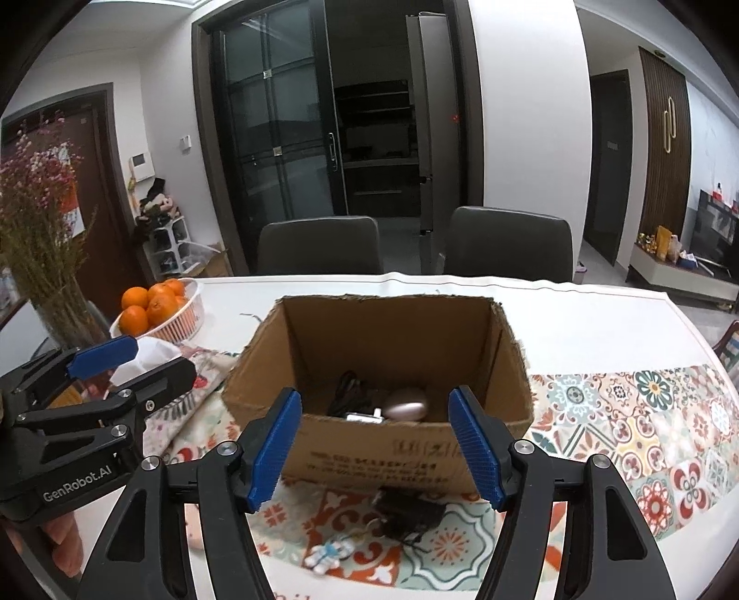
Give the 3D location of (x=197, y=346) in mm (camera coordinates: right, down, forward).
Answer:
(-358, 58, 497)

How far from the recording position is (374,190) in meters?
3.085

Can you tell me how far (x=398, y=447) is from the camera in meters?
0.182

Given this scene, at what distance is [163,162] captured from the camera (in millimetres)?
1325

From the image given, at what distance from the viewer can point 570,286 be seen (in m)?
0.546

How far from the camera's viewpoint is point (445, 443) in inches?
6.71

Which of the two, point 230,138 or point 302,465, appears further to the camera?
point 230,138

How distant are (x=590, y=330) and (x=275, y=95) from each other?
1.727 m

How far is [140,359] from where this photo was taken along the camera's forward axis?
304mm

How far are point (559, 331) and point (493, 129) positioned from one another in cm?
107.5

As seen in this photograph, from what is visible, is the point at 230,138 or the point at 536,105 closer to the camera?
the point at 536,105

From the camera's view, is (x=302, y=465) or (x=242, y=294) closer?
(x=302, y=465)

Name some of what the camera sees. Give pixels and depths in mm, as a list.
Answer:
- cardboard box [383, 457]: 196 mm

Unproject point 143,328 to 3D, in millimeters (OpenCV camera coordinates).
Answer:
(-450, 21, 423)

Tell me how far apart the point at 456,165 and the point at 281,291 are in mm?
1227

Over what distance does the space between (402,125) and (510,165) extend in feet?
7.325

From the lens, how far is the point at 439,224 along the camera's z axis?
157.5 cm

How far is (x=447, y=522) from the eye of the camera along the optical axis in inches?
8.77
